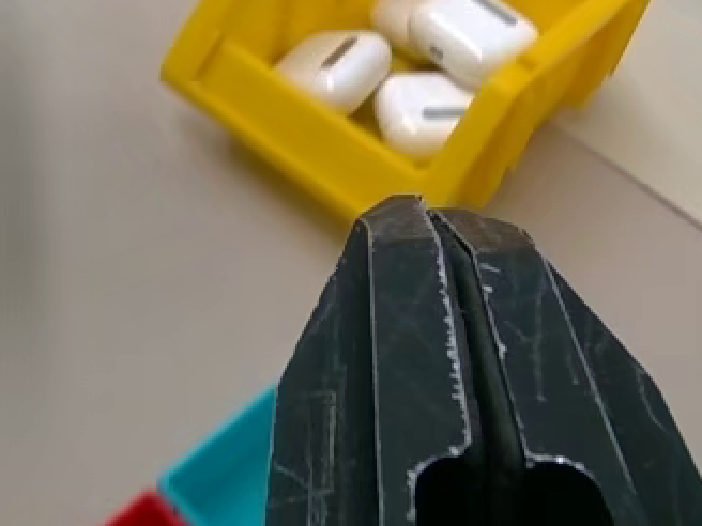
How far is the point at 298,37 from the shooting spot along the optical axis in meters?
0.344

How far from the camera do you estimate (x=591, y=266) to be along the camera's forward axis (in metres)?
0.325

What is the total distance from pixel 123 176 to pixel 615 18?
0.199 m

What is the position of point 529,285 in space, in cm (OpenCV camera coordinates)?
(1.5, 0.2, 7.2)

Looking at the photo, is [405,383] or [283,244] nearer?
[405,383]

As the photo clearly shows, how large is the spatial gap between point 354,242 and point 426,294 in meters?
0.011

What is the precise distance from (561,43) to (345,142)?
0.082 meters

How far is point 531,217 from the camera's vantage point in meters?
0.335

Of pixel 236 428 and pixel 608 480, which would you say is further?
pixel 236 428

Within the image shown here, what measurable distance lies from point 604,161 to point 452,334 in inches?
12.72

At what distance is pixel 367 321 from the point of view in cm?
6.9

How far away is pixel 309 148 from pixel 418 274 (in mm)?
218

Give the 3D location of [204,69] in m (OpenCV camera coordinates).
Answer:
(-0.052, -0.070, 0.300)

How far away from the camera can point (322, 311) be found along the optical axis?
7.3cm

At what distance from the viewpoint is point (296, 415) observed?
0.063m

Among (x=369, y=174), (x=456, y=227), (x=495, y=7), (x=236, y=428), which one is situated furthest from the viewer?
(x=495, y=7)

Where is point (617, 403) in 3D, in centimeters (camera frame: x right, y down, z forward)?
(2.0, 1.0, 6.5)

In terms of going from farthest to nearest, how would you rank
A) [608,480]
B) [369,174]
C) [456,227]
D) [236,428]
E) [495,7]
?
[495,7]
[369,174]
[236,428]
[456,227]
[608,480]

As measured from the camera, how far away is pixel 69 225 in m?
0.291

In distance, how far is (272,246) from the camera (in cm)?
30.2

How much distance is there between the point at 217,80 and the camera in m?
0.298

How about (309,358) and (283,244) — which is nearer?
(309,358)

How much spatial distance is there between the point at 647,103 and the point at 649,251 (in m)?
0.099
